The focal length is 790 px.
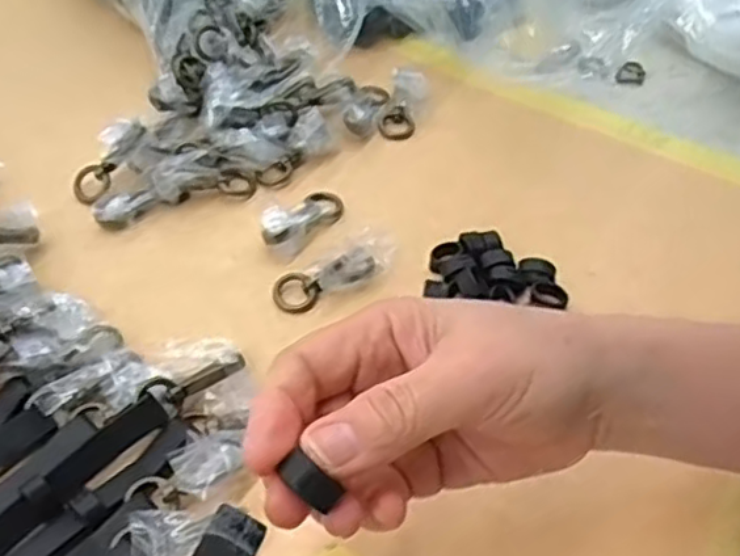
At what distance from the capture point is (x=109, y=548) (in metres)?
0.327

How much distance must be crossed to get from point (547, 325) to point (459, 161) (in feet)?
0.814

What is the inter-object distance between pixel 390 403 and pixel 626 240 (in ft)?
0.868

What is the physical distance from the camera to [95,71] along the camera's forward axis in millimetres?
563

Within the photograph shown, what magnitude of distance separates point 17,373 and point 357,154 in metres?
0.243

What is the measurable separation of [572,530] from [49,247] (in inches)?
12.39

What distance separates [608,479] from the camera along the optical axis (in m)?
0.364

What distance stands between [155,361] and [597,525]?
8.56 inches

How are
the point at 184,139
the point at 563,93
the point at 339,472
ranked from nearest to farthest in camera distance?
the point at 339,472 < the point at 184,139 < the point at 563,93

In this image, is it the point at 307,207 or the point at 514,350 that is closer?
the point at 514,350

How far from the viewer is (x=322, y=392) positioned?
0.273 m

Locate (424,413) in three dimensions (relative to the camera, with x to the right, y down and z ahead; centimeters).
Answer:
(1.7, 4.3, 25.0)

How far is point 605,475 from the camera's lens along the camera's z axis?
366 millimetres

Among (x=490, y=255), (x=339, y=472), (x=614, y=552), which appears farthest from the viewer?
(x=490, y=255)

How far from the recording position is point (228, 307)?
42.6 cm

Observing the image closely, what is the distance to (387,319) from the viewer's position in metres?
0.283

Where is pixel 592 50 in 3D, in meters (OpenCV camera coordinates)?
(0.161, -0.165, 0.574)

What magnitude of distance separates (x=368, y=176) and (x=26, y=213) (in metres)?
0.198

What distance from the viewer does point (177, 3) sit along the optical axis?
0.530 m

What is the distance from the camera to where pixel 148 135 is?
479mm

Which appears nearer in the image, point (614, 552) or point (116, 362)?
point (614, 552)

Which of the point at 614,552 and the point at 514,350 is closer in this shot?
the point at 514,350

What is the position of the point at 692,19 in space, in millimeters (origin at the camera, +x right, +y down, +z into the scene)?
(229, -184, 564)
